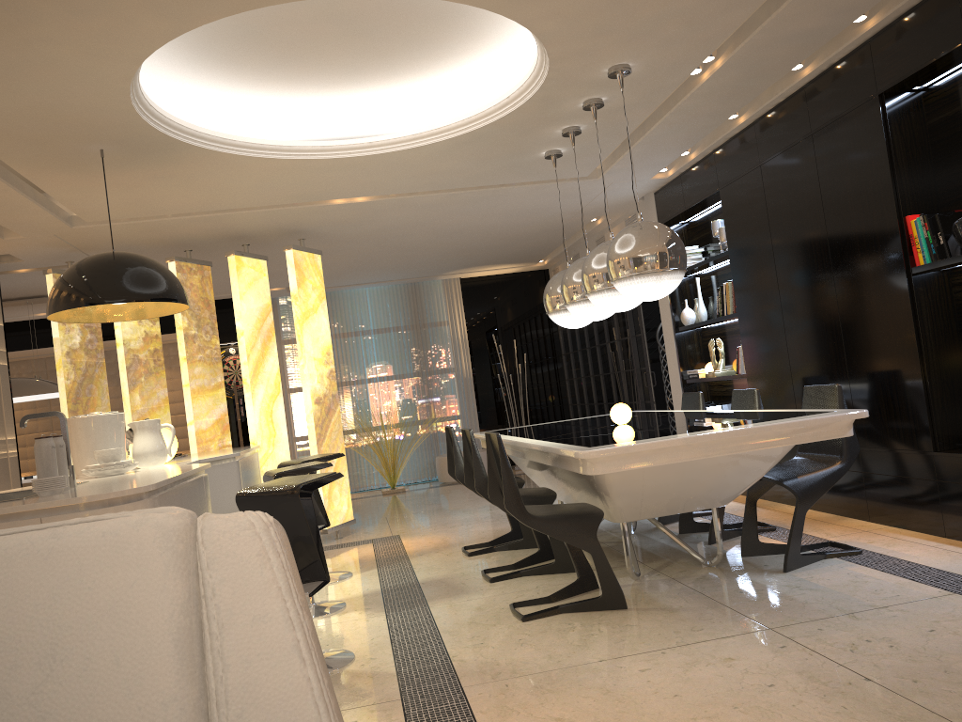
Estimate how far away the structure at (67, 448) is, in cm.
326.2
